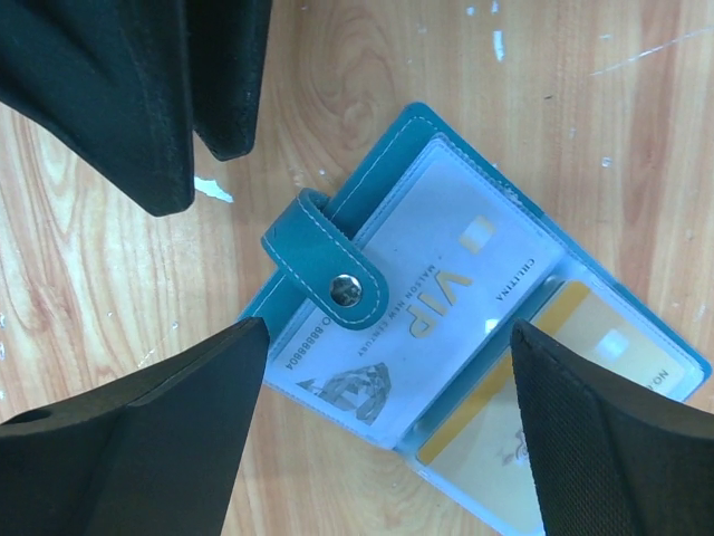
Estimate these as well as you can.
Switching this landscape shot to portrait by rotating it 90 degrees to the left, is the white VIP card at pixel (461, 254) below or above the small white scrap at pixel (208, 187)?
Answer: above
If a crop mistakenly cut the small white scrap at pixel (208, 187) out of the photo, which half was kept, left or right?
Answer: right
